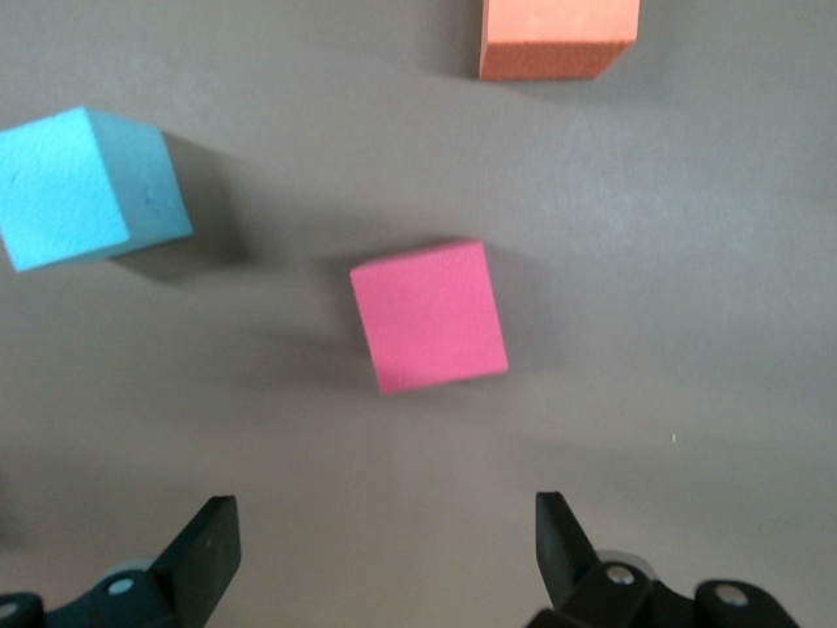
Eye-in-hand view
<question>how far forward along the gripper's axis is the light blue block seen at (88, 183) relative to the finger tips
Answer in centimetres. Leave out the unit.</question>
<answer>7.4</answer>
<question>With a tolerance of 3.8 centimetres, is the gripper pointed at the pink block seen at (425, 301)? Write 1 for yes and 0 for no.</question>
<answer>0</answer>
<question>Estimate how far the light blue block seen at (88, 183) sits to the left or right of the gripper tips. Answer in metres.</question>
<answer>0.137 left</answer>
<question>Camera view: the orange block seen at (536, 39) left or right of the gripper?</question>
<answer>right</answer>
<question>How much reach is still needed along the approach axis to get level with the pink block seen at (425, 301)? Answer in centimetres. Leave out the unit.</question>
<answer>6.5</answer>
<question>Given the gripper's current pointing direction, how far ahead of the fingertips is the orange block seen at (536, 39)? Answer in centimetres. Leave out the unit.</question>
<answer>5.8</answer>
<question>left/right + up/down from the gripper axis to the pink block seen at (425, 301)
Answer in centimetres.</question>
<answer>1.3 right, then 5.9 up</answer>
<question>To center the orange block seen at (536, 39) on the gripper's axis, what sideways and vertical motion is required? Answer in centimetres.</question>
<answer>5.8 right, then 16.6 up</answer>
